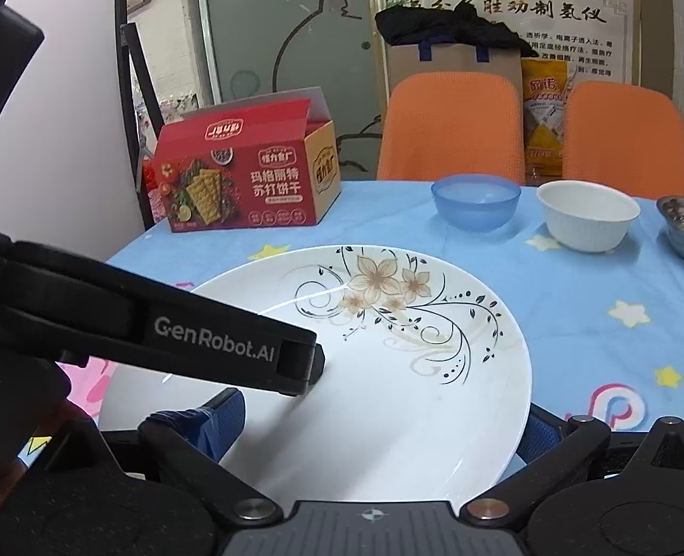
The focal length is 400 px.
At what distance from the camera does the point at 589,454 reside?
6.6cm

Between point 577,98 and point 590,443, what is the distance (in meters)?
1.010

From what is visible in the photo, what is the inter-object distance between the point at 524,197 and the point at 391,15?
981 mm

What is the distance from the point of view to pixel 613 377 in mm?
217

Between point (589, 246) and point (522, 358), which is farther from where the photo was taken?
point (589, 246)

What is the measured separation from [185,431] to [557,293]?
12.31 inches

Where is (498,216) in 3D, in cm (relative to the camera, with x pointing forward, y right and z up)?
(38.8, 16.1, 6.5)

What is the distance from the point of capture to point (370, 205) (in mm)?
521

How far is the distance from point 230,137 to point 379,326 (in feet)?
1.244

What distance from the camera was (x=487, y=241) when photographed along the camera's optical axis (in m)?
0.399

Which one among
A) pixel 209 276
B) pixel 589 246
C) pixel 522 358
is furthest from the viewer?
pixel 209 276

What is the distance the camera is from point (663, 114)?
704 millimetres

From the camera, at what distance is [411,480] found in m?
0.121

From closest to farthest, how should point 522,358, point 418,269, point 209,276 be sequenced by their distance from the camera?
1. point 522,358
2. point 418,269
3. point 209,276

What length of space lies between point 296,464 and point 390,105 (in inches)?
38.87

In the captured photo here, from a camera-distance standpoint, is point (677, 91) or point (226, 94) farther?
point (226, 94)

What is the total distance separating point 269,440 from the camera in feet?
0.491

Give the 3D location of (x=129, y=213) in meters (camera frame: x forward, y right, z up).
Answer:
(0.753, -0.451, 0.139)

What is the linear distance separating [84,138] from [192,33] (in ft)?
4.286

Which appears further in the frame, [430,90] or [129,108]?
[430,90]

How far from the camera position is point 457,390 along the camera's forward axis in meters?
0.141

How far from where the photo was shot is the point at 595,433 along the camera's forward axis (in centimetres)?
7.4

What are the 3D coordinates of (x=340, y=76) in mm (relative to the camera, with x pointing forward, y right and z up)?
(1449, -20, 801)
